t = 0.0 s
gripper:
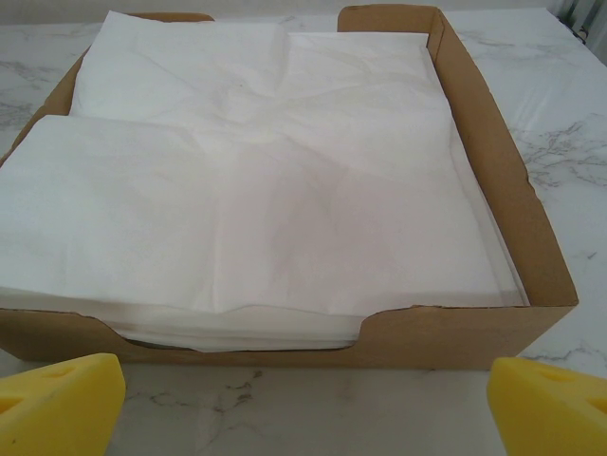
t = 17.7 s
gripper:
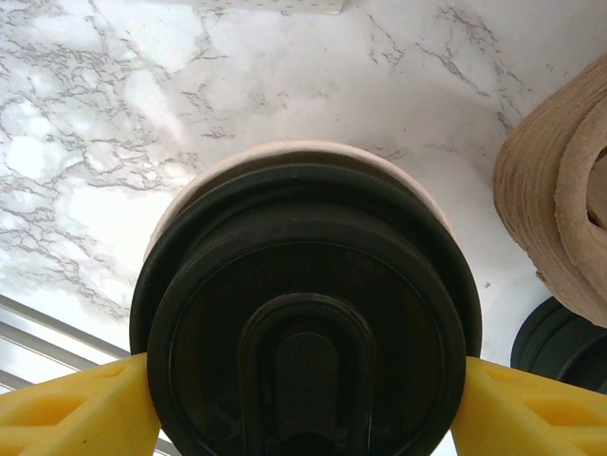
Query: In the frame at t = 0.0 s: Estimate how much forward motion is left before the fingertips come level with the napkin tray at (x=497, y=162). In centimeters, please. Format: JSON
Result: {"answer_cm": 8.9}
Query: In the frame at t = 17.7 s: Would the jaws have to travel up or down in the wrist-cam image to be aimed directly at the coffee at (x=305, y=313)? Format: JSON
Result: {"answer": "up"}
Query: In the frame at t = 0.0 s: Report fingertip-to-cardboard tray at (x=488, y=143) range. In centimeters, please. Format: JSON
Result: {"answer_cm": 13.6}
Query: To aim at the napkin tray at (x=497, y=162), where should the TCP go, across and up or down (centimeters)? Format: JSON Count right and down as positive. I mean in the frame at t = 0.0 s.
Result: {"right_cm": 8.3, "down_cm": -2.9}
